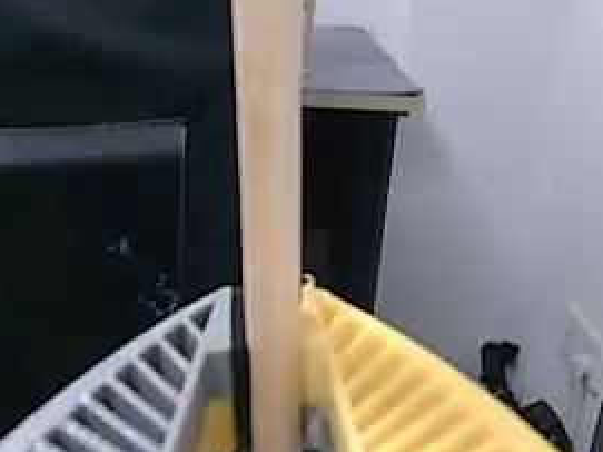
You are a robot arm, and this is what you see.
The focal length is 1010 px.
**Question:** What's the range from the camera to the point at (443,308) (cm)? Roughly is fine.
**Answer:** 222

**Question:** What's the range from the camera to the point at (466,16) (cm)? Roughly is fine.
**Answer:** 205

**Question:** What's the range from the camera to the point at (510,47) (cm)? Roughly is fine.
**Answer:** 190

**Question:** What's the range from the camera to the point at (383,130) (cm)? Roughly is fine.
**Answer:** 186

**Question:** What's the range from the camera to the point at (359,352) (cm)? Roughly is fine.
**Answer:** 12

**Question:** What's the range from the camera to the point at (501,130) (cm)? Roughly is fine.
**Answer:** 194

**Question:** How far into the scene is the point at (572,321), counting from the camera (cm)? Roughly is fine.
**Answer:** 171

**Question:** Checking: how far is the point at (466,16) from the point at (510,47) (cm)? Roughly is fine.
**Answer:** 18

